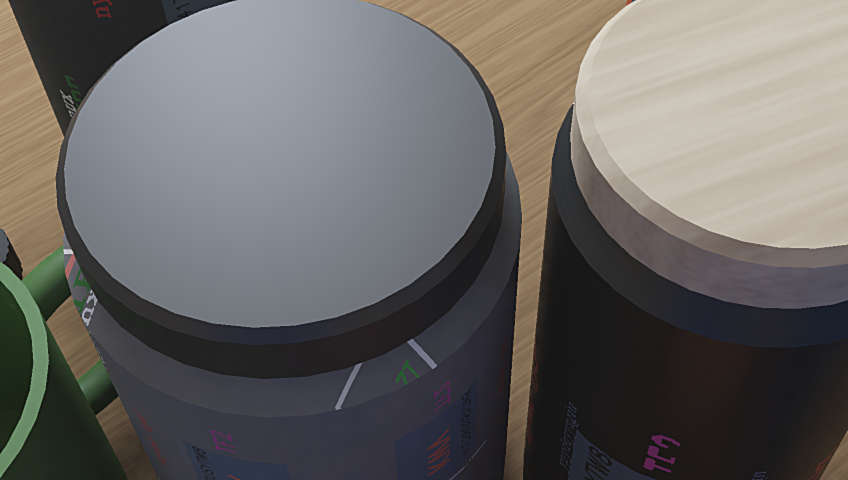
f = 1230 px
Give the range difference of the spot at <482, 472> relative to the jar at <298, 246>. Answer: ~6.8 cm.
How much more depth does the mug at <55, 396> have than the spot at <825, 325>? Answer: ~5.8 cm.
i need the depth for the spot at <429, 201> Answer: ~20.6 cm.
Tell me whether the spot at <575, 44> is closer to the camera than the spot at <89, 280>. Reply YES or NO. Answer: NO.
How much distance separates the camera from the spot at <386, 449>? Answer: ~22.4 cm.
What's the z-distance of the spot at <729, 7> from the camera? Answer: ~20.3 cm.
